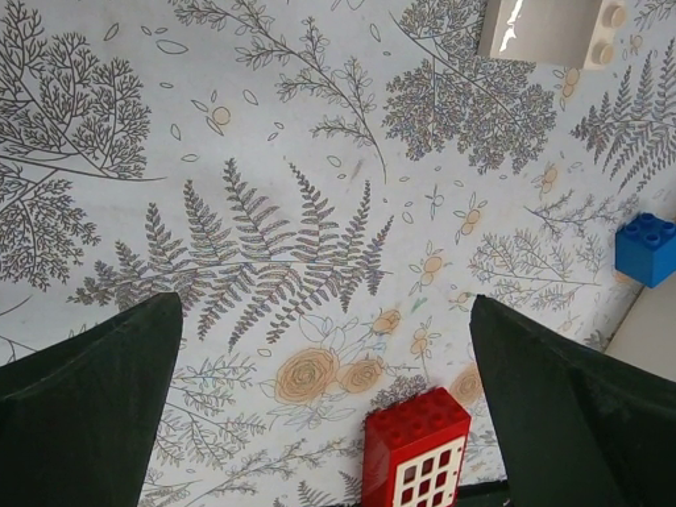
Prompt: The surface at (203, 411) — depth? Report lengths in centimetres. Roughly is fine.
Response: It's roughly 28 cm from the lens.

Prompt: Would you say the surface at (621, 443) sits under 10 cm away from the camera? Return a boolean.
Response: True

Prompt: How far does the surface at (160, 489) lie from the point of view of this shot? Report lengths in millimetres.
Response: Its depth is about 288 mm.

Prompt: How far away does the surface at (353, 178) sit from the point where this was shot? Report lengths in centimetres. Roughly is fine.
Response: I'd say 25 cm.

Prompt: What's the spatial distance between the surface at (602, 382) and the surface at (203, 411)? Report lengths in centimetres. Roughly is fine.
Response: About 23 cm, straight-line.

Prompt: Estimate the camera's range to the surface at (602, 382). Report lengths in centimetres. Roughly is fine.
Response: I'd estimate 8 cm.

